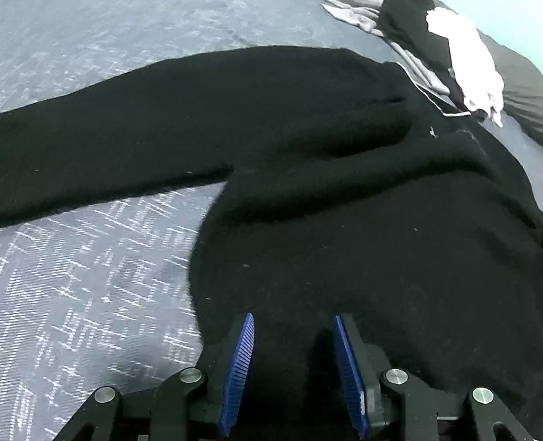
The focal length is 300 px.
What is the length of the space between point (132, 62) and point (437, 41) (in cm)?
70.0

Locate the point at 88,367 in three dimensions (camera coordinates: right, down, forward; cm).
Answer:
(-8.7, 6.6, 10.6)

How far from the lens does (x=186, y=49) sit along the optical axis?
27.2 cm

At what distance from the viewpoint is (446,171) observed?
276 millimetres

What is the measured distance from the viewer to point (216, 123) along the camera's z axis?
209 millimetres

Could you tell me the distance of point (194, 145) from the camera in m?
0.193

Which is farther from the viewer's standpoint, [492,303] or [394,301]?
[492,303]

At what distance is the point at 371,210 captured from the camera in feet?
0.718

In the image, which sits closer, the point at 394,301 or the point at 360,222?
the point at 394,301

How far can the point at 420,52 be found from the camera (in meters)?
0.563

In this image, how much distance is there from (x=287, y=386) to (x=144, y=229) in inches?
4.60

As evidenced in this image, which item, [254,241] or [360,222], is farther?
[360,222]

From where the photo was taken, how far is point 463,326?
0.185m

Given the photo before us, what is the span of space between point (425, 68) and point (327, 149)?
53.5 cm

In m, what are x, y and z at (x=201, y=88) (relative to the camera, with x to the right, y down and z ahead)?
(-0.059, -0.108, 0.222)

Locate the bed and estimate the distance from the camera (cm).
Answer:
(52,298), 11.6 cm

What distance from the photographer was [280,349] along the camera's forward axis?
14.3 cm

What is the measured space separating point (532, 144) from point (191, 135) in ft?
3.803
